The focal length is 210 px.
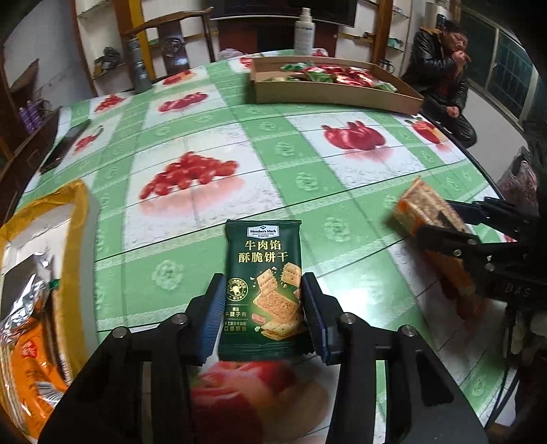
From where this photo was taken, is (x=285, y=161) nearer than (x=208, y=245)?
No

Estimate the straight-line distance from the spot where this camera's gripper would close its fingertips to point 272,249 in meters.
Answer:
0.020

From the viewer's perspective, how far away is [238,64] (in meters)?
0.425

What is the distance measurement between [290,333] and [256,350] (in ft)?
0.068

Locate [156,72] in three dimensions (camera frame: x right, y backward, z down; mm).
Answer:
(-726, -1023, -1037)

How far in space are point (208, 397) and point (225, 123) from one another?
0.271 meters

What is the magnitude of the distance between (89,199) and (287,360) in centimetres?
20.2

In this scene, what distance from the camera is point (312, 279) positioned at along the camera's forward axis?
0.111 metres

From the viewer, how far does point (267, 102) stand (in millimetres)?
272

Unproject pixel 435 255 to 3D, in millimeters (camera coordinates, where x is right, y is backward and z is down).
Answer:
(136, -124, 25)

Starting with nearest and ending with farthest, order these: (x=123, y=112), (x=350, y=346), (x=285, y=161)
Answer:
(x=350, y=346) < (x=285, y=161) < (x=123, y=112)

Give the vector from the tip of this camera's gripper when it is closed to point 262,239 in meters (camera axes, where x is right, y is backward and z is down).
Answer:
(0.000, -0.004, -0.025)

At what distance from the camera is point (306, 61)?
0.361 m

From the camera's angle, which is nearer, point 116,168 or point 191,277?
point 191,277

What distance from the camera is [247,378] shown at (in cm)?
9.4

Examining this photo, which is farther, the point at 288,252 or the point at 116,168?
the point at 116,168

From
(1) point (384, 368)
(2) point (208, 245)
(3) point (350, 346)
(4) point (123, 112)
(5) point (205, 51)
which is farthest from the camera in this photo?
(5) point (205, 51)

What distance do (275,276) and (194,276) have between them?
0.175ft

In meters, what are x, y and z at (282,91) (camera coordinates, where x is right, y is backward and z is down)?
(0.028, -0.256, -0.188)

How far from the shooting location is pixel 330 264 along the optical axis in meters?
0.134

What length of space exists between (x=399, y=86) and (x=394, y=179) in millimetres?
297

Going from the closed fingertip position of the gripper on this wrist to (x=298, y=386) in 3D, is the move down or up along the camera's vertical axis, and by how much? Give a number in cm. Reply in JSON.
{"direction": "down", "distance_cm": 5.6}

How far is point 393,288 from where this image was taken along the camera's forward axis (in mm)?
121

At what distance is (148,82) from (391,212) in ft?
1.834

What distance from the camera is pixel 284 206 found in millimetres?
162

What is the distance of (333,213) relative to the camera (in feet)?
0.518

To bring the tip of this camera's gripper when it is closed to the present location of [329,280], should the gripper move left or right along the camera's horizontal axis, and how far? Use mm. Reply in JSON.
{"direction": "right", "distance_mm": 43}
